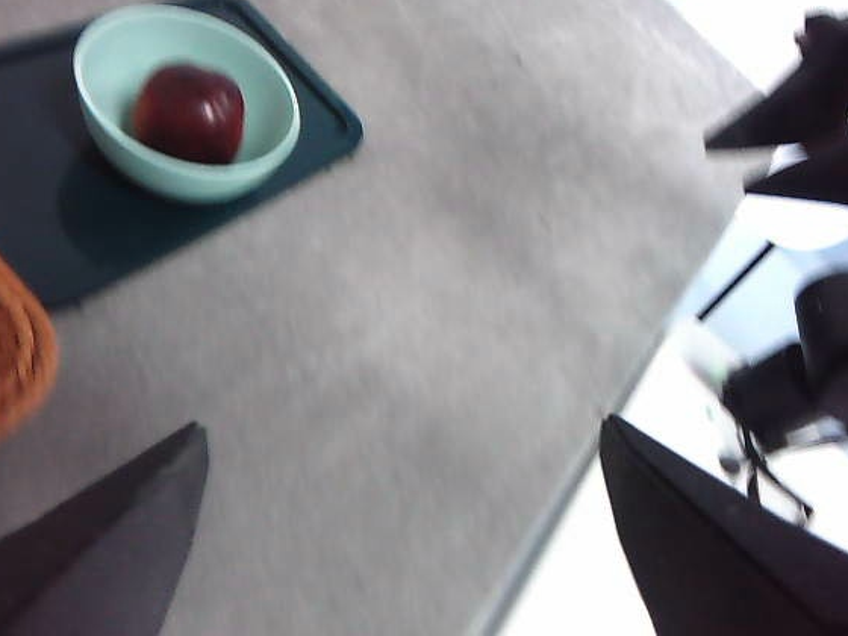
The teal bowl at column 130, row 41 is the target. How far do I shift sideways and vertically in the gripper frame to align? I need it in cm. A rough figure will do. Left 16 centimeters, then up 6 centimeters
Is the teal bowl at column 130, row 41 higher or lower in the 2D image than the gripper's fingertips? Higher
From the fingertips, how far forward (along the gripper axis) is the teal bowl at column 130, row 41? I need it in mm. 321 millimeters
